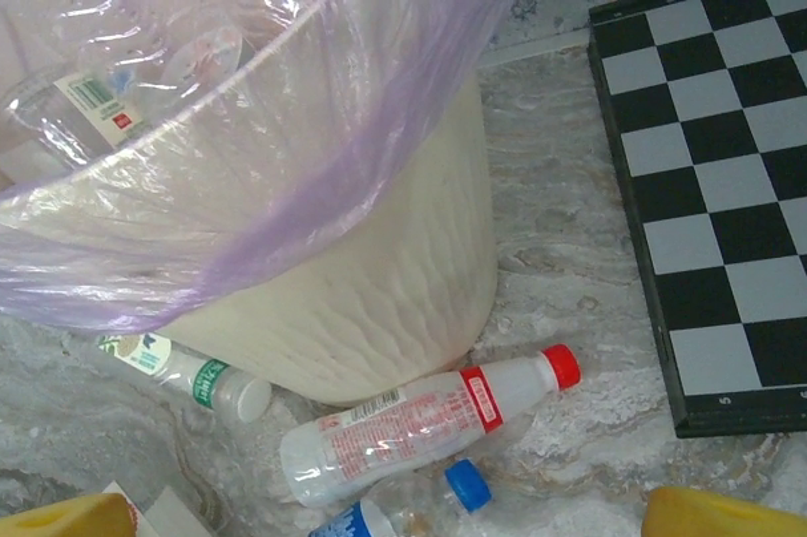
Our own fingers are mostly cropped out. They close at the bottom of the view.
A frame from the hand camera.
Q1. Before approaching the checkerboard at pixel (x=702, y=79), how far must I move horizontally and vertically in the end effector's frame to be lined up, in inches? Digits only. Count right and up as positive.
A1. (+9.3, +2.8)

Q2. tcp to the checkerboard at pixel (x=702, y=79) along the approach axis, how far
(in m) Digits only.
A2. 0.348

